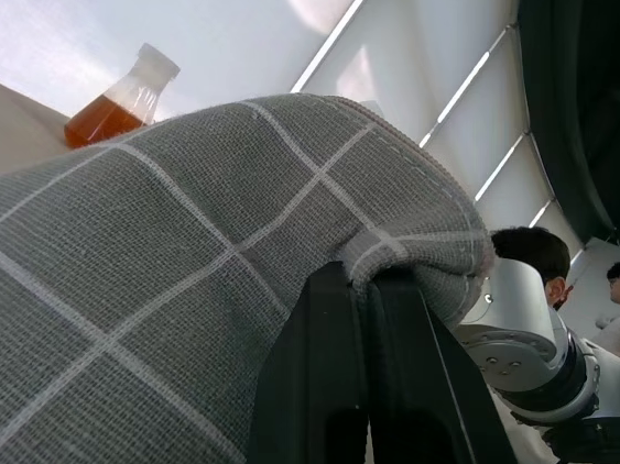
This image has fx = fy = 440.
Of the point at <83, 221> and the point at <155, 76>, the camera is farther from the point at <155, 76>.
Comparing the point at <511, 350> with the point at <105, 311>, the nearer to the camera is the point at <105, 311>.
